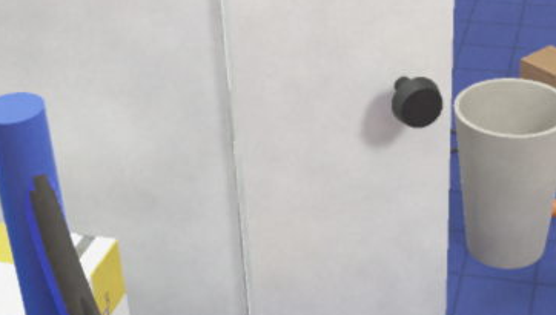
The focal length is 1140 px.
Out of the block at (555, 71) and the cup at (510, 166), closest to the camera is the cup.
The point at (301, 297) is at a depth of 66.5 centimeters.
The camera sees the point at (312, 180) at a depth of 62.5 centimeters.
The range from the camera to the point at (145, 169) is 62.5 centimeters.
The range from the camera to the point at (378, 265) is 67.0 centimeters.
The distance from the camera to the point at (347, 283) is 67.0 centimeters.
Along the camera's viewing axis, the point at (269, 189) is 62.0 centimeters out.
